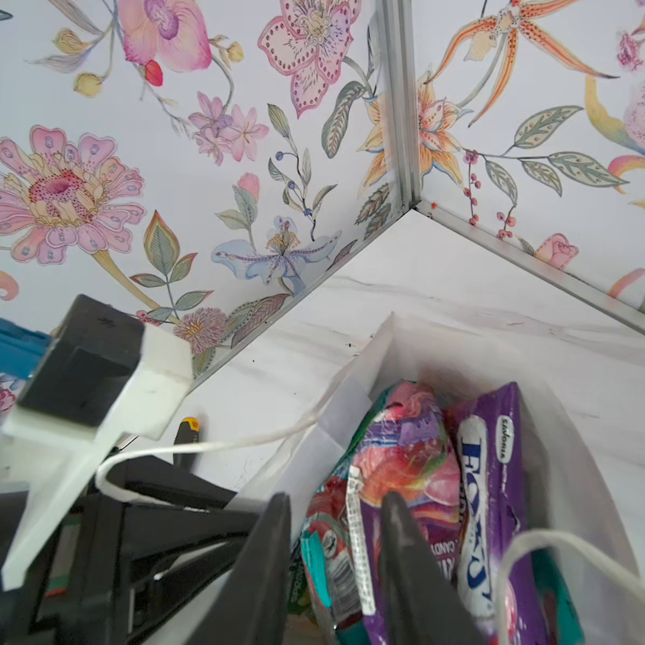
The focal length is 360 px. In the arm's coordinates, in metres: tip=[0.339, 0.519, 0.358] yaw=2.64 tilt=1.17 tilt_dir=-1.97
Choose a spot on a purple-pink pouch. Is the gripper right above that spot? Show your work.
Purple-pink pouch: pixel (482, 422)
Where the gripper would land: (376, 560)
Gap right in the image ≈ 0.066 m
Gap up in the image ≈ 0.062 m
Image right, in the arm's axes = (cos(yaw), sin(yaw)) = (cos(2.64), sin(2.64)) = (-0.877, 0.481)
Image up, in the arm's axes = (-sin(yaw), cos(yaw)) = (-0.481, -0.877)
Move = gap right × image right + gap up × image up = 0.066 × (-0.877, 0.481) + 0.062 × (-0.481, -0.877) = (-0.088, -0.023) m
New position = tip + move = (0.339, 0.519) + (-0.088, -0.023) = (0.251, 0.496) m
Length of the move = √((-0.088)² + (-0.023)²) = 0.091 m
Lined up (within 0.02 m)? 0.091 ≥ 0.02, so no
